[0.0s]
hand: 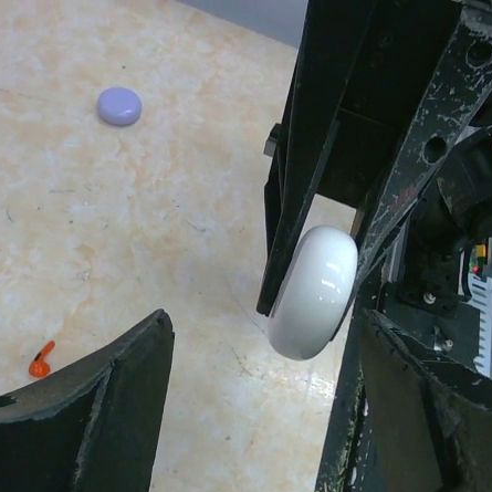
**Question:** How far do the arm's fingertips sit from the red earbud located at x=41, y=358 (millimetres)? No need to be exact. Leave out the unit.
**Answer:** 292

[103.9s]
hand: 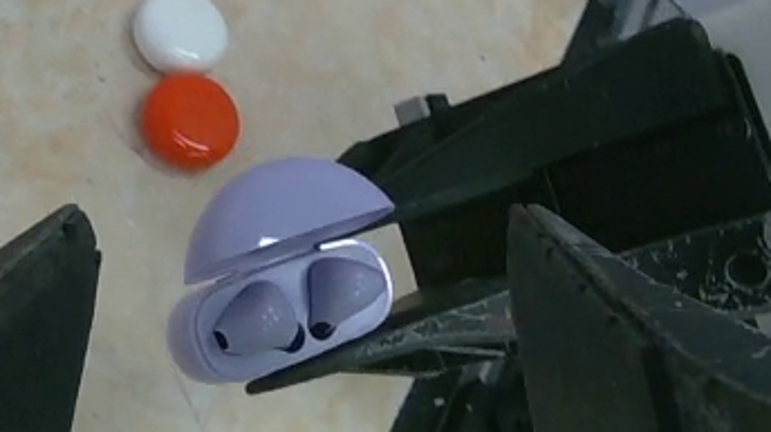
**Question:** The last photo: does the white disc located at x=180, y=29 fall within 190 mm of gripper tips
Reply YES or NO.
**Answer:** NO

